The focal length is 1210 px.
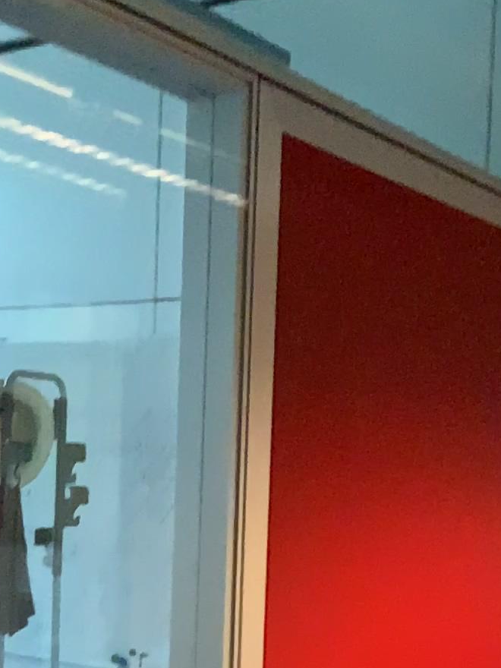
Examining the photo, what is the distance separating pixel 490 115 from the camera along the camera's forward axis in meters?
3.01

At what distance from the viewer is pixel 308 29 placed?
335cm

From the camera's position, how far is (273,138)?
1543 mm

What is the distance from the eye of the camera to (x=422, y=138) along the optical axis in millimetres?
3043

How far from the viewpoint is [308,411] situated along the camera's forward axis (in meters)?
1.57

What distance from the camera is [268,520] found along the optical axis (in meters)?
1.50

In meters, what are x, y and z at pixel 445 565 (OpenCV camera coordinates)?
(0.31, 0.36, 1.87)

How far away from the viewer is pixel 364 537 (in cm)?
168

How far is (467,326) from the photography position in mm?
1954

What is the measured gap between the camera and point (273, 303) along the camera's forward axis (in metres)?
1.52
